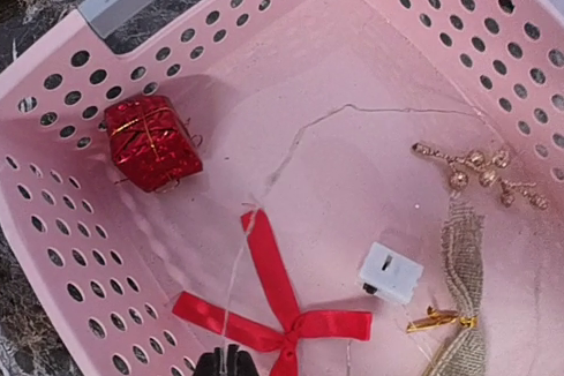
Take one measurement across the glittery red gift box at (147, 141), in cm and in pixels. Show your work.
Real size ≈ 4.4 cm
Endpoints: (129, 98), (166, 183)
Size in pixels = sqrt((166 - 129)^2 + (183 - 98)^2) = 93 px
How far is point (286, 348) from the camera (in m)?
0.168
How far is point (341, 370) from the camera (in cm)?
16.5
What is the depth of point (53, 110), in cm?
16.1
